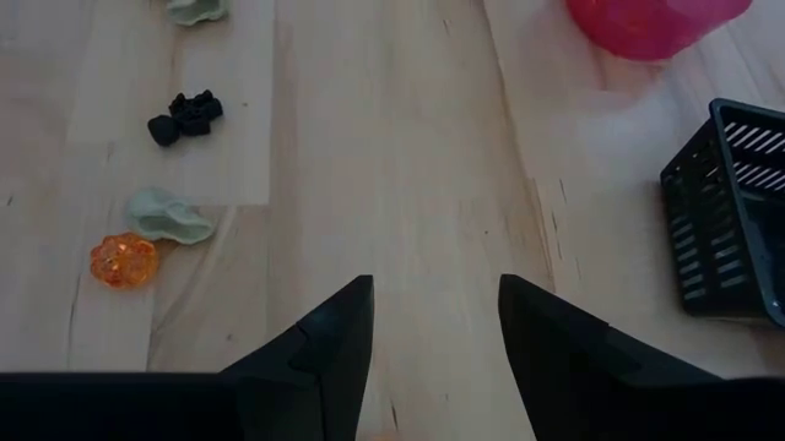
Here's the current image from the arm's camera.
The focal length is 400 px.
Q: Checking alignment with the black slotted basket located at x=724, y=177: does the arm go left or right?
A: Right.
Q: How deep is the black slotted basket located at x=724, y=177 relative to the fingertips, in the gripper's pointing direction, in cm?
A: 8.5cm.
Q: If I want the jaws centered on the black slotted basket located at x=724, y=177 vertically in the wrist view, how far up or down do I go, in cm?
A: 1.0cm up.
